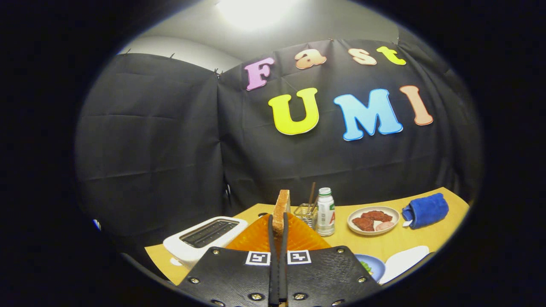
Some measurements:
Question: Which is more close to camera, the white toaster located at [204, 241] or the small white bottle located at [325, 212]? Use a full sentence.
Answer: Between the white toaster located at [204, 241] and the small white bottle located at [325, 212], the one closer to the camera is the white toaster.

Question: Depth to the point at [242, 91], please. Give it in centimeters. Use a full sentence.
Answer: The z-distance from the camera to the point at [242, 91] is 102.1 centimeters.

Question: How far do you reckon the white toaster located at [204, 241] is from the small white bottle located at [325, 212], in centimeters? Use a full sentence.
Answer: Taking depth into account, the white toaster located at [204, 241] and the small white bottle located at [325, 212] are 33.8 centimeters apart.

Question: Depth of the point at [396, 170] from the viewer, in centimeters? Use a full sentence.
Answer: The point at [396, 170] sits 54.1 centimeters from the camera.

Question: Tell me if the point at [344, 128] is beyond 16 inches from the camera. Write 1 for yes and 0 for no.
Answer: 1

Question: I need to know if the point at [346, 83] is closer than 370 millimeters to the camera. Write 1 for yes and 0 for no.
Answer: 0

